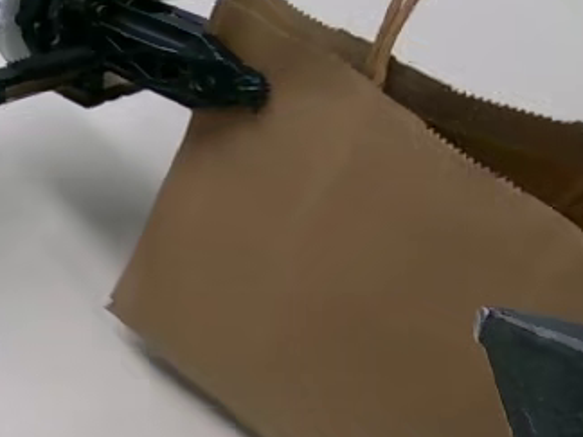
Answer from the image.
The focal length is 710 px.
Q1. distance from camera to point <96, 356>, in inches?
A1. 12.6 in

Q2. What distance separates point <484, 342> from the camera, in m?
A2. 0.108 m

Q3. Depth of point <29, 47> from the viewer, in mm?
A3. 271 mm

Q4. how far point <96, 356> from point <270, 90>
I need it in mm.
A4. 155 mm

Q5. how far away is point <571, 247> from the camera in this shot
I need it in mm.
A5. 199 mm

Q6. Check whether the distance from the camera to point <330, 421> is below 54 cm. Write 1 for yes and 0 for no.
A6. 1

